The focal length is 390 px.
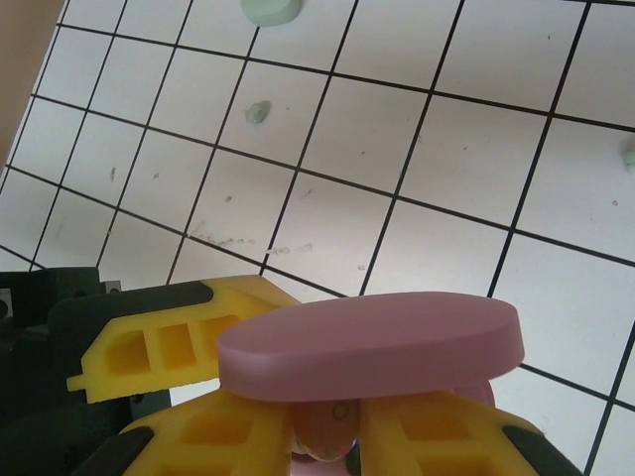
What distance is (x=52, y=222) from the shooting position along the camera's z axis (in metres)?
0.478

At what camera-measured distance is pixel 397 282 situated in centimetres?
34.1

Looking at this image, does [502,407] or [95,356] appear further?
[502,407]

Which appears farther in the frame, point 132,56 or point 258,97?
point 132,56

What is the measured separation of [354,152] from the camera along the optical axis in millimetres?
367

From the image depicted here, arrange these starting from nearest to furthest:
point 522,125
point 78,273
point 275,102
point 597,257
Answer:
point 78,273 → point 597,257 → point 522,125 → point 275,102

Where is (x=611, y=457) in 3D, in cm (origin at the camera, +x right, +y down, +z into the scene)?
(21.1, 15.4, 27.9)

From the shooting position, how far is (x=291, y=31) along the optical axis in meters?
0.405

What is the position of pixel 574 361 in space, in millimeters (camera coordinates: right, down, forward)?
(194, 90, 293)

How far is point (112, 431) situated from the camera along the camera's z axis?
12.4cm

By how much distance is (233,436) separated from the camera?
7.0cm

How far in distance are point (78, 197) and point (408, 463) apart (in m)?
0.519

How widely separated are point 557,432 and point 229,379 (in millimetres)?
319

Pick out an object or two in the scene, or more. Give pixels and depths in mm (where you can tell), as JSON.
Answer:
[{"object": "tiled table", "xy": [445, 160], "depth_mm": 340}, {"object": "mint case", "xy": [269, 11]}, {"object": "pink earbud", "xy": [322, 435], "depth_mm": 85}]

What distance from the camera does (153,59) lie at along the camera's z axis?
459 millimetres

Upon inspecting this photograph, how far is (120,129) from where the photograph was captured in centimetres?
46.1

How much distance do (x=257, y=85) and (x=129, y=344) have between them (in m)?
0.366

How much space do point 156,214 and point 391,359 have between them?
417mm
